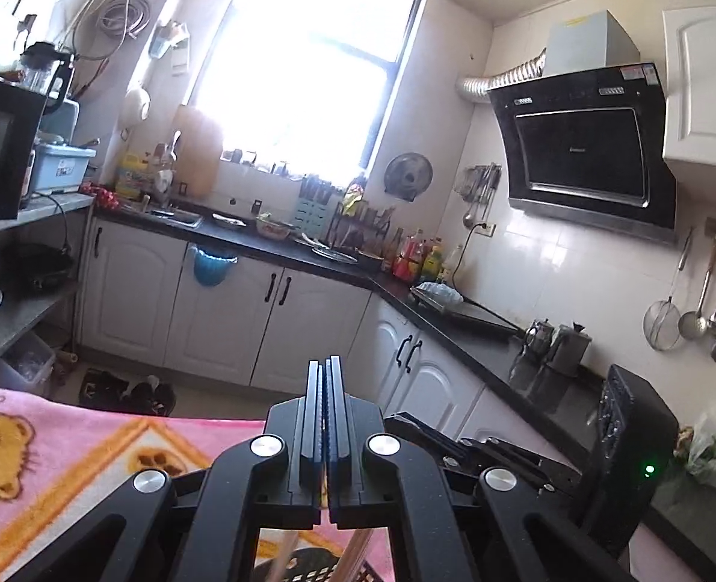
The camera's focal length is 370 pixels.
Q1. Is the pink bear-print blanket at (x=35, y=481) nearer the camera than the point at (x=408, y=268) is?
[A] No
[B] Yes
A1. [B] Yes

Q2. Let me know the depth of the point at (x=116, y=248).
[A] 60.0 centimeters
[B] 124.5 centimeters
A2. [B] 124.5 centimeters

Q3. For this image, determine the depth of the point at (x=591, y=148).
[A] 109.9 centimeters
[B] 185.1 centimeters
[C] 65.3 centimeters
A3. [A] 109.9 centimeters

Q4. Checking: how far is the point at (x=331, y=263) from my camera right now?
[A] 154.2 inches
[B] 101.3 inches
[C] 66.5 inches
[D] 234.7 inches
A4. [C] 66.5 inches

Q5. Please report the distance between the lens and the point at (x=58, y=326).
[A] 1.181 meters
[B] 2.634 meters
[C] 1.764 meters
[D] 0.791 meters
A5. [A] 1.181 meters

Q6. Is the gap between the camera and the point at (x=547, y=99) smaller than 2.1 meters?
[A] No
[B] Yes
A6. [B] Yes

